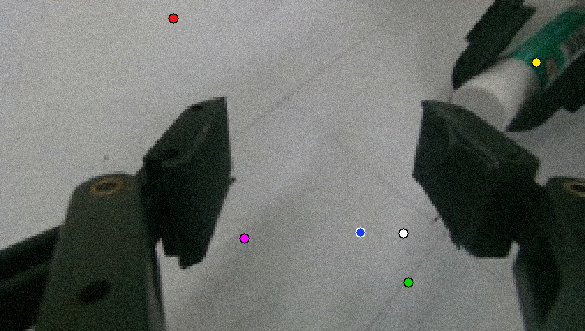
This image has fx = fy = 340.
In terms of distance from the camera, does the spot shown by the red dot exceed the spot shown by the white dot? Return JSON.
{"result": true}
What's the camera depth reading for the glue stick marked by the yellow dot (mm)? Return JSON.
{"result_mm": 142}
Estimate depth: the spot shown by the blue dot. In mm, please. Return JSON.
{"result_mm": 135}
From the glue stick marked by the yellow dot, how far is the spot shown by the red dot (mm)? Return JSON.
{"result_mm": 180}
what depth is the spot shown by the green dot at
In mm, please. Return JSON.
{"result_mm": 126}
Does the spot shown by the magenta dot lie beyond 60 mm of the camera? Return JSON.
{"result": true}
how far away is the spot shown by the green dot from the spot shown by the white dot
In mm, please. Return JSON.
{"result_mm": 18}
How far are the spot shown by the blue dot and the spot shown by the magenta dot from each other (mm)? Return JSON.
{"result_mm": 45}
